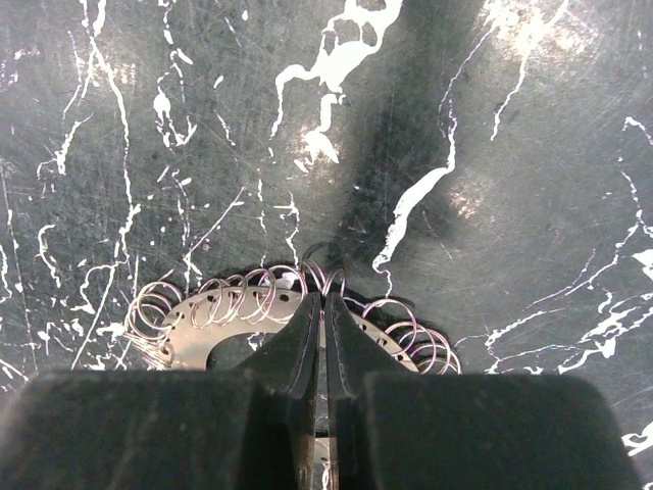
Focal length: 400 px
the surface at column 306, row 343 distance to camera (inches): 3.7
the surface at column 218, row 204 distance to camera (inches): 6.1
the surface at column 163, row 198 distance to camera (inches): 6.3
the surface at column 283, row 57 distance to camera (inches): 4.8
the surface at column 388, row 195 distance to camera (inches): 5.5
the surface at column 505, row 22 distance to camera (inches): 4.2
